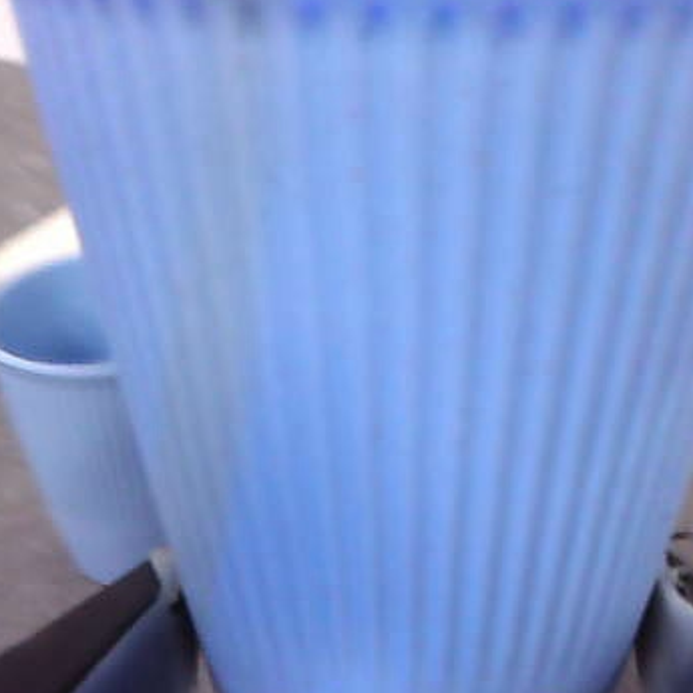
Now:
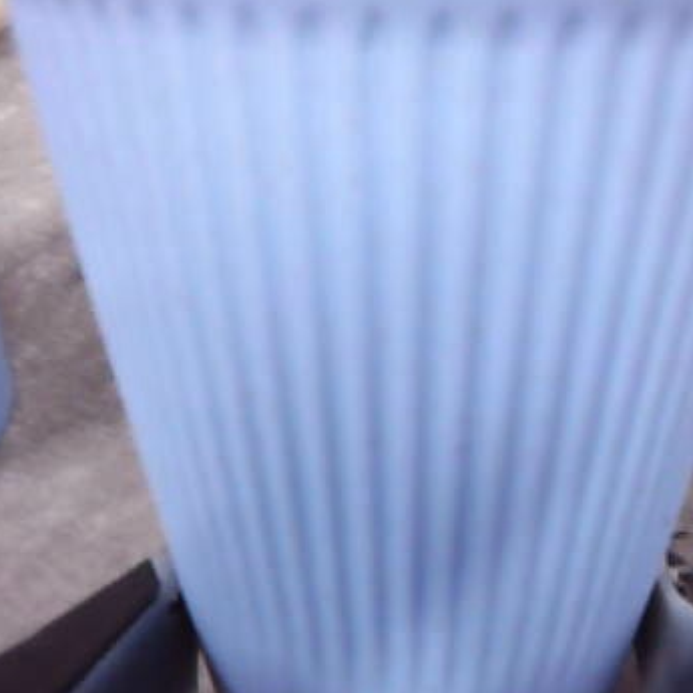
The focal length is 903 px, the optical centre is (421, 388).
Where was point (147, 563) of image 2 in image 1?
on the gripper
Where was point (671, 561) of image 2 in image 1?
on the gripper
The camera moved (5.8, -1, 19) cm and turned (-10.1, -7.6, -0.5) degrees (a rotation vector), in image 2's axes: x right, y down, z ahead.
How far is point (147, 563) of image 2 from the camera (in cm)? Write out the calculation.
In image 1: it moves with the camera, so can't triangulate
Depth: about 11.5 cm
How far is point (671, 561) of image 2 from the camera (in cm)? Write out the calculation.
In image 1: it moves with the camera, so can't triangulate
Depth: about 12.4 cm
